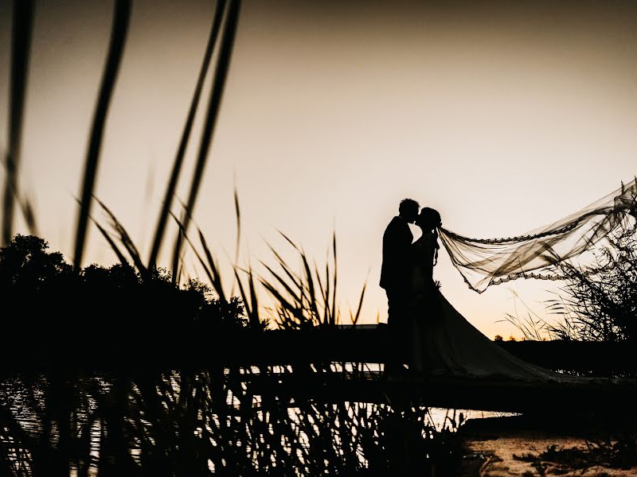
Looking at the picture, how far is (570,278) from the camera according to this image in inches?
263

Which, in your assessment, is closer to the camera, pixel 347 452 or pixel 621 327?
pixel 347 452

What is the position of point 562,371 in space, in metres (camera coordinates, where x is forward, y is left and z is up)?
(8.34, -3.53, -1.93)

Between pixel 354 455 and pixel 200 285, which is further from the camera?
pixel 354 455

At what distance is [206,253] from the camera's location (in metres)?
1.33

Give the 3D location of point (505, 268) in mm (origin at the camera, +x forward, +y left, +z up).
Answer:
(7449, -2411, -386)

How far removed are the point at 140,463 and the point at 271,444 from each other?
2.35 ft

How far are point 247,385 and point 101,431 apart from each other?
2.92ft

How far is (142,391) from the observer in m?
1.15

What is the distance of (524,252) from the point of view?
7.38 metres

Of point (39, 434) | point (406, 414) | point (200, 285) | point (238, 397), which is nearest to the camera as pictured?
point (39, 434)

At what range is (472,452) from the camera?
4.28 meters

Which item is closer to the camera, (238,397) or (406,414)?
(238,397)

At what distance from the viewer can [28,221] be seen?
1.93ft

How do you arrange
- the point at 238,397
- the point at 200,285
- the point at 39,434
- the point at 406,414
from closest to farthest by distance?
the point at 39,434, the point at 200,285, the point at 238,397, the point at 406,414

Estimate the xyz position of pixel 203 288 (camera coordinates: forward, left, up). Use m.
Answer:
(1.56, 0.31, -0.14)

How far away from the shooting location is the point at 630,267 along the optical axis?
6.43 m

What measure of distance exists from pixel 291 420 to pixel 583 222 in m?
5.99

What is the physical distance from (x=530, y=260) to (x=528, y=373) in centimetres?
141

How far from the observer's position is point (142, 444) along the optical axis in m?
1.31

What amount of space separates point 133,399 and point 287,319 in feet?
2.09

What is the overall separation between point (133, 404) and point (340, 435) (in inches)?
45.8

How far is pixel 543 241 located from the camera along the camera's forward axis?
7258 mm
